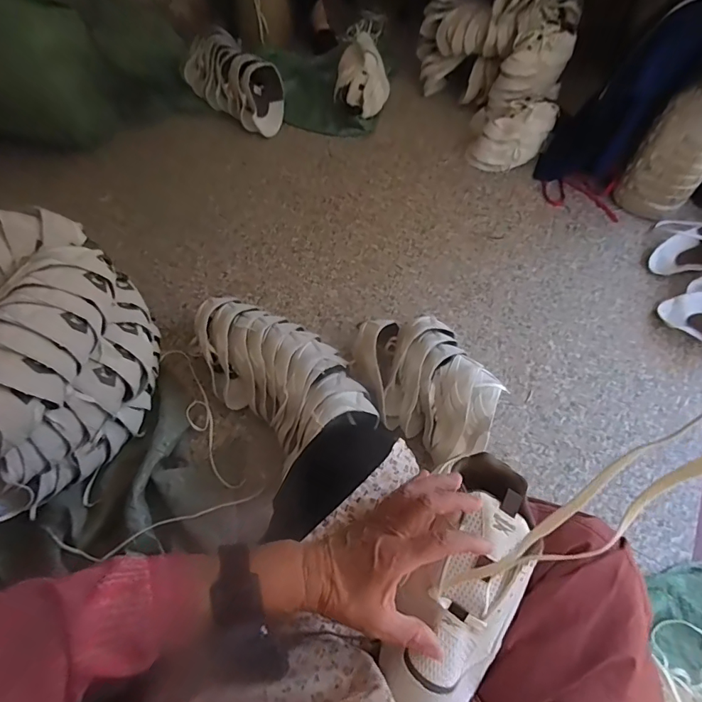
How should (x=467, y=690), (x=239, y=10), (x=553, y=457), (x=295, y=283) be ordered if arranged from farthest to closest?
(x=239, y=10) → (x=295, y=283) → (x=553, y=457) → (x=467, y=690)

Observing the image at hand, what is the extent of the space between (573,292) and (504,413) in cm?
41.2

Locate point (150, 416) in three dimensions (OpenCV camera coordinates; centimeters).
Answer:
(-41.9, 13.8, 89.7)

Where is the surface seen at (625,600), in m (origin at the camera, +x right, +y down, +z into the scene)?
(0.246, 0.223, 0.383)

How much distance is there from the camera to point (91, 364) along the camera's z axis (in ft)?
2.39

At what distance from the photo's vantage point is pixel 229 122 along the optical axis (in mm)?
1475

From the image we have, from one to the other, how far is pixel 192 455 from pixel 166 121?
4.042ft

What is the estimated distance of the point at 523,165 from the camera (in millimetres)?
1362

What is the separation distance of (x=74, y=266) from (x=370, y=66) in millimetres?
1188

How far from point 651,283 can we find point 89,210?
1600mm

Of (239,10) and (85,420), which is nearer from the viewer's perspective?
(85,420)

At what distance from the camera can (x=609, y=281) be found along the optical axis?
112.6cm

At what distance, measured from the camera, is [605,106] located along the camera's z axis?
127.6cm

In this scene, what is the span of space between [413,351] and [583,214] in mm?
778

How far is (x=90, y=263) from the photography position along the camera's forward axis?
69.3 centimetres

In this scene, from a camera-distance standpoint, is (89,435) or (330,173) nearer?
(89,435)

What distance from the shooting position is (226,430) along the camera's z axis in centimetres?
91.4

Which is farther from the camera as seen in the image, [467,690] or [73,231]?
[73,231]

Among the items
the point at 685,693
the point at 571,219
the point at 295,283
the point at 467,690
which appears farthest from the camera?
the point at 571,219

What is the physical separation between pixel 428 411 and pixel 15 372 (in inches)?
26.58

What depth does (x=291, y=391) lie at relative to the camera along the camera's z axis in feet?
2.74

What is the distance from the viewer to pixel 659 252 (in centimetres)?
114.7

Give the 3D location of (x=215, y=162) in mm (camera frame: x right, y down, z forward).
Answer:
(-443, -617, 1399)
